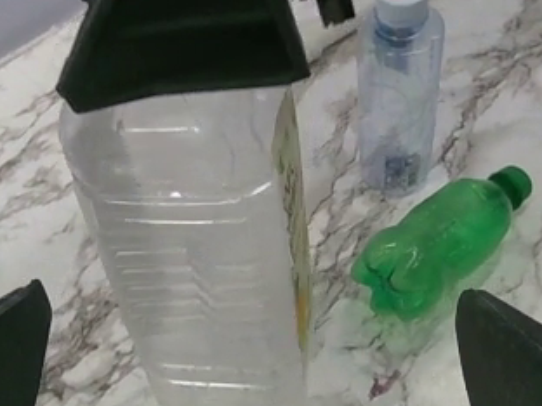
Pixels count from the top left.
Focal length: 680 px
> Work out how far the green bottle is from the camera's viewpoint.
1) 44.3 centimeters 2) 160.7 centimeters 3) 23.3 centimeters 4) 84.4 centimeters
1) 44.3 centimeters
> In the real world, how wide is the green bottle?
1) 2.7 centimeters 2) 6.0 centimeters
2) 6.0 centimeters
